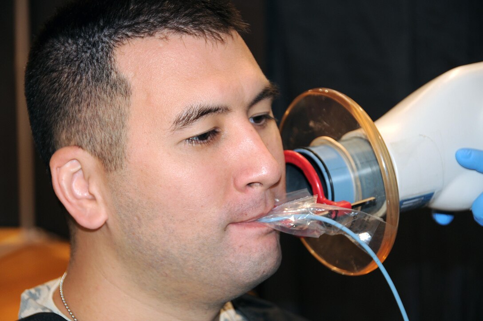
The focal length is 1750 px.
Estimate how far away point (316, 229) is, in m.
1.299
